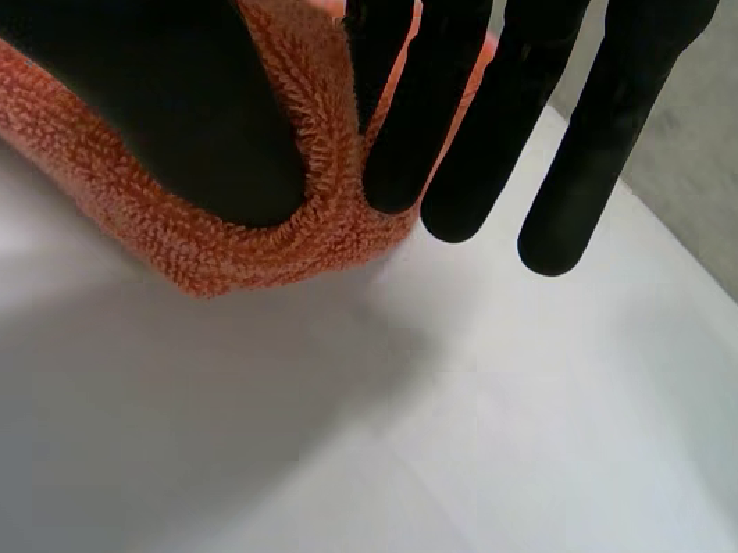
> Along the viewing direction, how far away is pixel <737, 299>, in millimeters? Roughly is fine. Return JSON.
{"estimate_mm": 584}
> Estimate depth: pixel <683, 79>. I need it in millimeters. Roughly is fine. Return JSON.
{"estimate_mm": 556}
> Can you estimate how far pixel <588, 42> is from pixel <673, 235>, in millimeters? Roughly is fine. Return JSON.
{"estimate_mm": 235}
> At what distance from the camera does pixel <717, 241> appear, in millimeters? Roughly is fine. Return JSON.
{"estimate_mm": 579}
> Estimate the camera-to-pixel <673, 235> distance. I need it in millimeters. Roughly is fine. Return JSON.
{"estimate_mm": 584}
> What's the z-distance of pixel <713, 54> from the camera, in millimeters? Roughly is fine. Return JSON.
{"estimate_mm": 535}
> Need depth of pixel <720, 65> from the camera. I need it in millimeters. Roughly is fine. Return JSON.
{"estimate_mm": 534}
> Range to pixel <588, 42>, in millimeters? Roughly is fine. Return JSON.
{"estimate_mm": 596}
